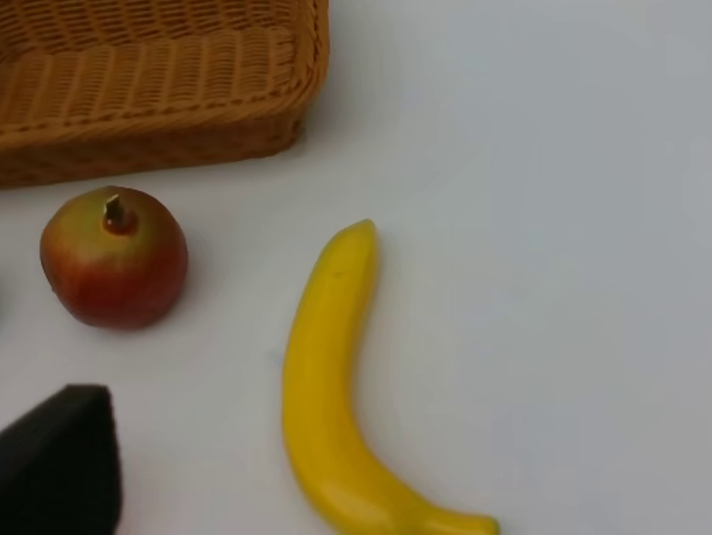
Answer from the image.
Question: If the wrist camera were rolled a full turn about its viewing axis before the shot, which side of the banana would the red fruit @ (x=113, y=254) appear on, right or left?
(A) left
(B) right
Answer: A

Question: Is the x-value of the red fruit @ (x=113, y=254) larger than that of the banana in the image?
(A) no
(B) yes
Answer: A

